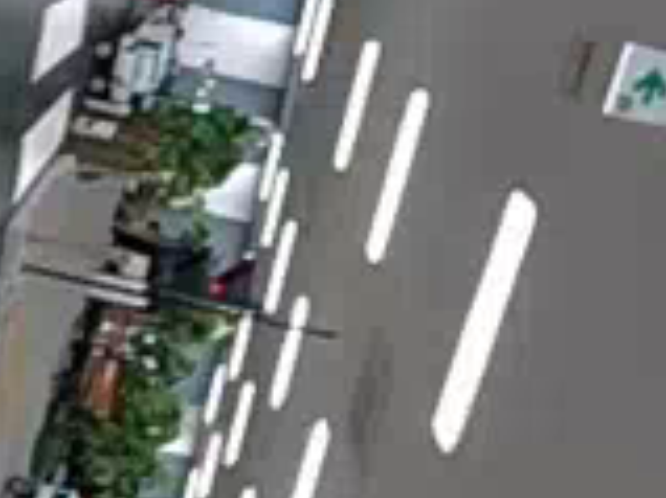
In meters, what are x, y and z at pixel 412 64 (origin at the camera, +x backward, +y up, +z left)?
(-6.900, 1.392, -0.576)

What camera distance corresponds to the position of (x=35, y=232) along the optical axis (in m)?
7.05

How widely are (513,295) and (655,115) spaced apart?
1335mm

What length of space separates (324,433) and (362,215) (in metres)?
1.78

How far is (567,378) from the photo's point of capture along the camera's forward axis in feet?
11.23

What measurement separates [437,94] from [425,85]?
1.347ft

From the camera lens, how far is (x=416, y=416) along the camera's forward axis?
5.04m

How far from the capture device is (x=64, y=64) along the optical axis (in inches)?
291.09

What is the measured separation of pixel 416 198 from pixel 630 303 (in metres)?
2.92

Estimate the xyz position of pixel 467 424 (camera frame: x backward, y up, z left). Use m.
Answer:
(-4.322, -0.804, -0.596)

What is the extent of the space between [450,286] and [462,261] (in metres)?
0.19

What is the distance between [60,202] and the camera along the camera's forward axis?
8092 millimetres

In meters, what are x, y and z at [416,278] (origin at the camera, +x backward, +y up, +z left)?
(-5.574, -0.170, -0.480)

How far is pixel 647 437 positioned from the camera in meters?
2.85

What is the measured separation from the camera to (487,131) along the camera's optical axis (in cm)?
484.4

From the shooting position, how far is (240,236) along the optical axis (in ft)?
38.15

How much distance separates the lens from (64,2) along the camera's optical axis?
22.280 feet

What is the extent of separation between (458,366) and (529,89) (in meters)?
1.35
